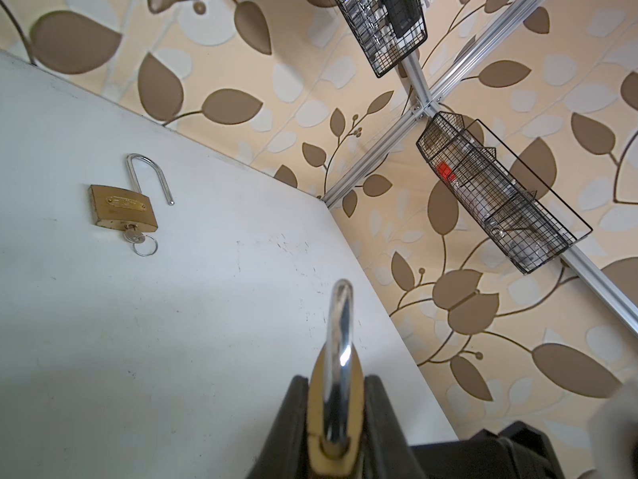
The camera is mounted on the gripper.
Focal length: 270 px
> The surface at (x=96, y=404) or the surface at (x=136, y=185): which one is nearer the camera? Return JSON.
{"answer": "surface at (x=96, y=404)"}
> Which is nearer in depth, the surface at (x=510, y=159) or the surface at (x=27, y=37)? Return JSON.
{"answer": "surface at (x=27, y=37)"}
> How far apart are the surface at (x=27, y=37) and the surface at (x=96, y=404) in real space, point to point? I need it in cm. Return JSON.
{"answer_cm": 43}
> What's the camera depth reading for the surface at (x=469, y=67)? I need it in cm. Return JSON.
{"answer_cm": 70}
> The surface at (x=423, y=64) or the surface at (x=281, y=32), which one's closer? Return JSON.
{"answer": "surface at (x=281, y=32)"}
> Find the distance between the surface at (x=136, y=185) and the surface at (x=469, y=67). I need it in cm. Return JSON.
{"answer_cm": 82}
